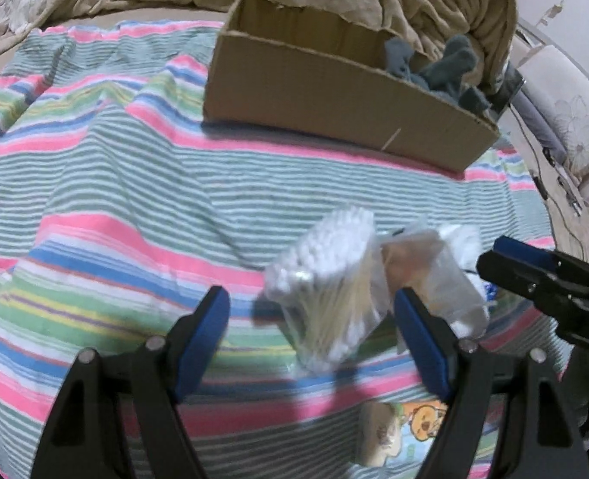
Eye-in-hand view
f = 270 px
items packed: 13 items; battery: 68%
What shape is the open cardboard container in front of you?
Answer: It is a rectangular box with an open top.
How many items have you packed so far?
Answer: I have packed 13 items so far.
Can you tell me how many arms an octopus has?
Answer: An octopus has eight arms.
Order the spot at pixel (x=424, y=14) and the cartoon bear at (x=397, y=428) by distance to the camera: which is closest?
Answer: the cartoon bear at (x=397, y=428)
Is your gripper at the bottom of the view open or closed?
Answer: It is open, with a wide gap between its two blue-padded fingers.
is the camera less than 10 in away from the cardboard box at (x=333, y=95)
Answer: yes
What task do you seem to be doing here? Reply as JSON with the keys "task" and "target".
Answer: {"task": "picking up small items from the striped cloth, probably to put them in the box", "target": "clear bag of white-tipped sticks"}
